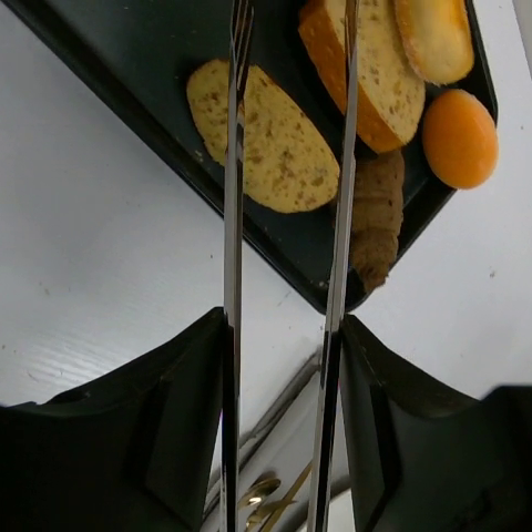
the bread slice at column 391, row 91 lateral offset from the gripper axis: Right 6.3 centimeters
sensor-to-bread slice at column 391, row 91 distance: 27.3 centimeters
